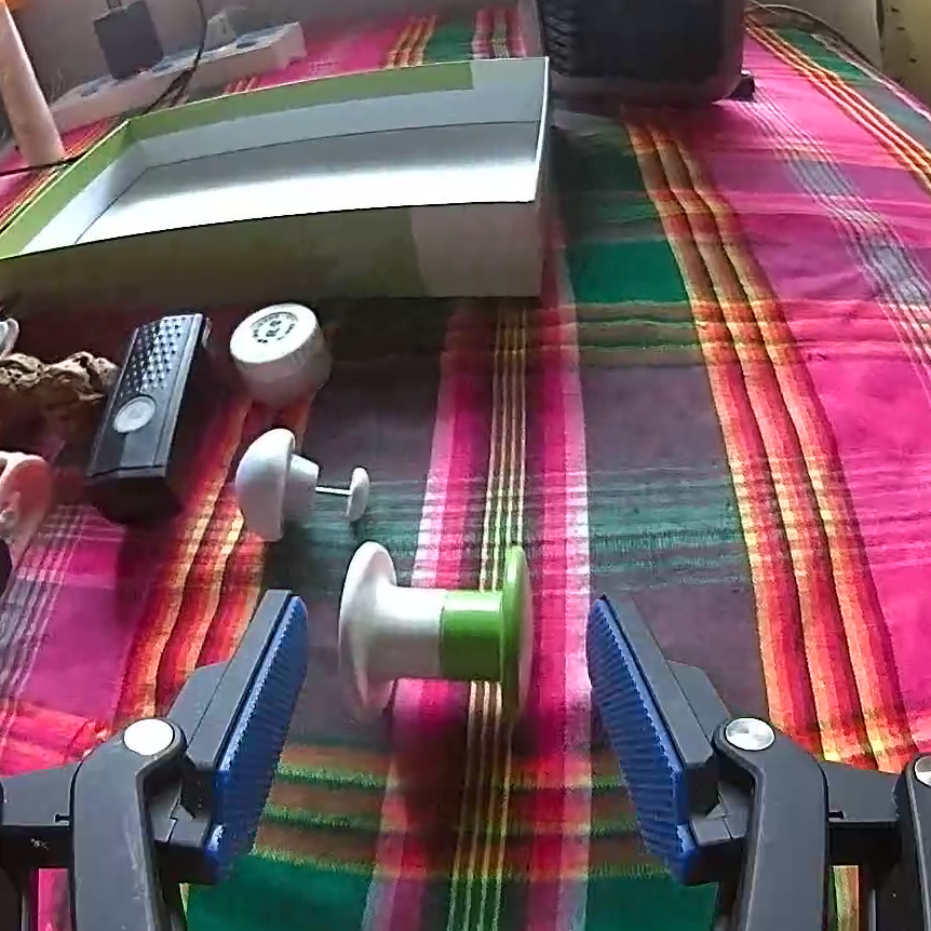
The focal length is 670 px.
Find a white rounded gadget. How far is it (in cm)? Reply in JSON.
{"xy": [281, 355], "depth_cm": 17.8}
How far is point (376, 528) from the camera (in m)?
0.16
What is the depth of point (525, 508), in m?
0.15
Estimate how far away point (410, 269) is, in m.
0.21
